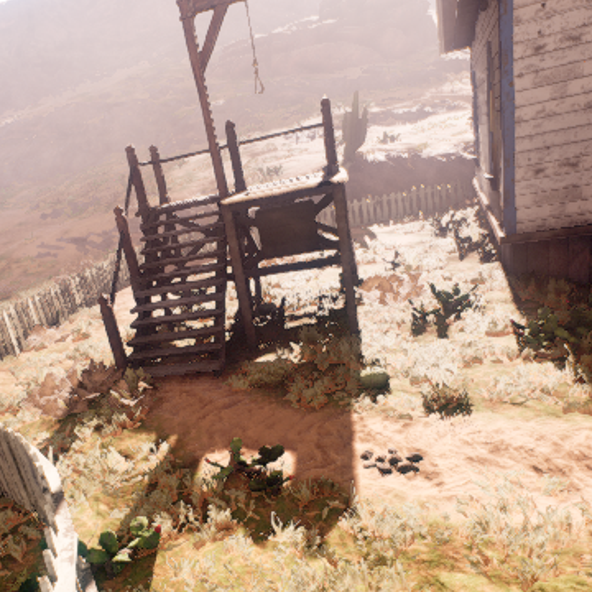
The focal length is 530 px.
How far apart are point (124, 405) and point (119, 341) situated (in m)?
1.48

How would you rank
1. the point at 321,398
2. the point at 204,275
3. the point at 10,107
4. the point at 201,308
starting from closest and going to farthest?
the point at 321,398 → the point at 201,308 → the point at 204,275 → the point at 10,107

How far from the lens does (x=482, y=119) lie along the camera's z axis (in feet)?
45.1

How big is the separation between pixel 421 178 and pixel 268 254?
14.5m

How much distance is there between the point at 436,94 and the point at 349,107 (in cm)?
518

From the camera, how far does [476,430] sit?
538 cm

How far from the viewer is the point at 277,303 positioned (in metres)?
11.2

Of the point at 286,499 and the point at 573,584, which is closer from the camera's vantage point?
the point at 573,584

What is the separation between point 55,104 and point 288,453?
55.8 metres

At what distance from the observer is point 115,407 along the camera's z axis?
264 inches

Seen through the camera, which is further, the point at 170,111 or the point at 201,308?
the point at 170,111

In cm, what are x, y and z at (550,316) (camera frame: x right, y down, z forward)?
(299, 30, 682)

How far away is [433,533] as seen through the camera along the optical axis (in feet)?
13.1

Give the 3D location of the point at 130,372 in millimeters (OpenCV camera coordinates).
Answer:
(-2331, 1080, 7055)

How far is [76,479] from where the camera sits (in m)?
5.40

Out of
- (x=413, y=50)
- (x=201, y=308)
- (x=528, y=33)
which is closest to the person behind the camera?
(x=528, y=33)

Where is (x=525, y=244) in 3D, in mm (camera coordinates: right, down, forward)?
(3661, -772, 9361)

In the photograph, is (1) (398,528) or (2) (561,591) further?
(1) (398,528)

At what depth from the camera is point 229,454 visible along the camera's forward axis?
18.0 feet

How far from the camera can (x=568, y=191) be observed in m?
8.93

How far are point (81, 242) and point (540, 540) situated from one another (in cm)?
2568

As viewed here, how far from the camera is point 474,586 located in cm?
345

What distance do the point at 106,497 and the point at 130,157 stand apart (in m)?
6.66
